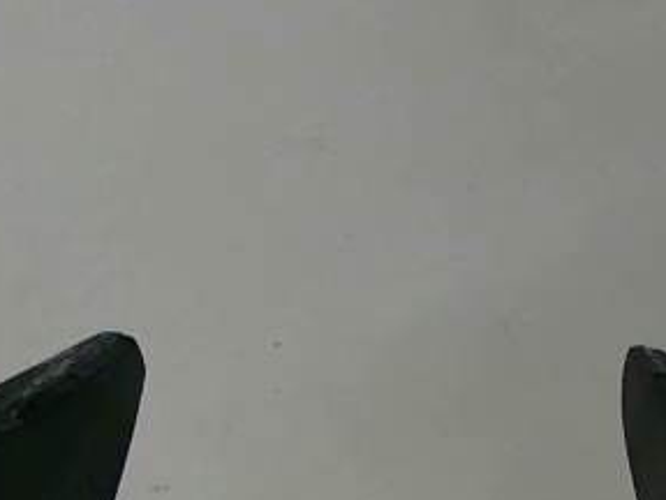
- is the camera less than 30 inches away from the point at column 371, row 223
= Yes.
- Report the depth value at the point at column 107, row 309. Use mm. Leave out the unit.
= 428
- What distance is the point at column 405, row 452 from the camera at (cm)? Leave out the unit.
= 36.4
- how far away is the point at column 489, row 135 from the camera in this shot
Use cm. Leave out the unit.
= 44.7
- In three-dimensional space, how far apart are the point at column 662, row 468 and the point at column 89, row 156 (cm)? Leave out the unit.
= 40.9
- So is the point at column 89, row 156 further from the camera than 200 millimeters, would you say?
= Yes.
